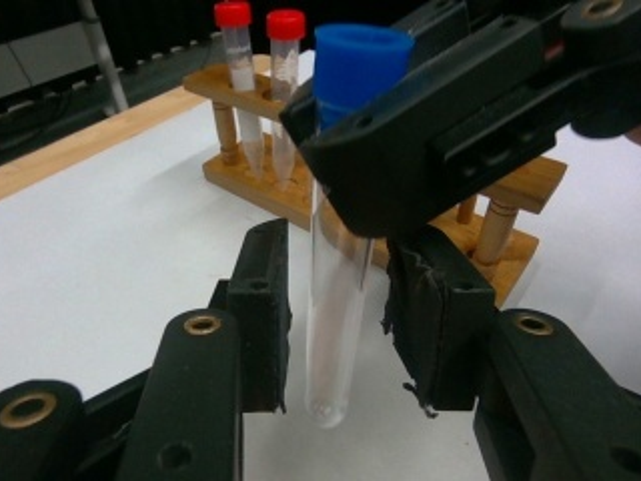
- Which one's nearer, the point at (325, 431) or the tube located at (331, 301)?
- the tube located at (331, 301)
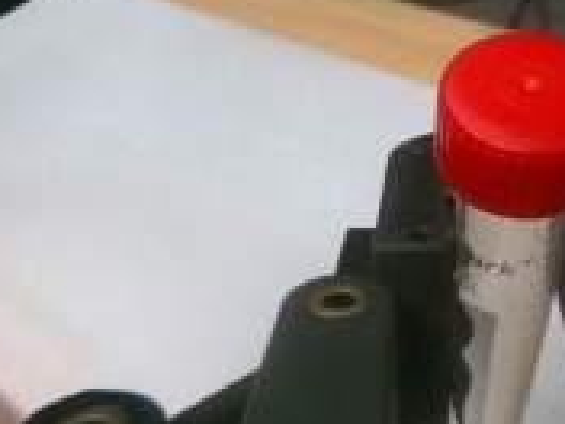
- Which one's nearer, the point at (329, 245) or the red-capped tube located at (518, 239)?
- the red-capped tube located at (518, 239)
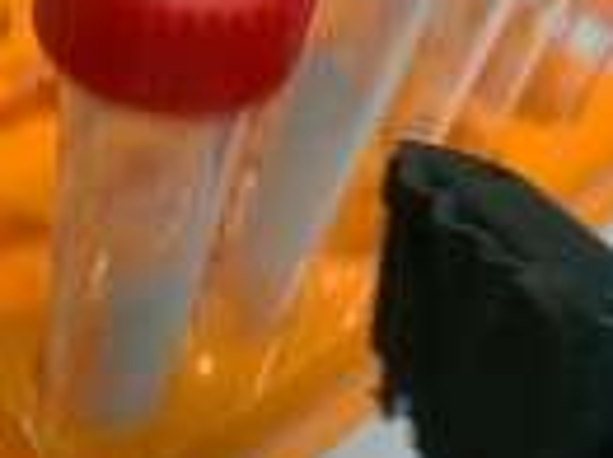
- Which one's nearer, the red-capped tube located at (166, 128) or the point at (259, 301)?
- the red-capped tube located at (166, 128)
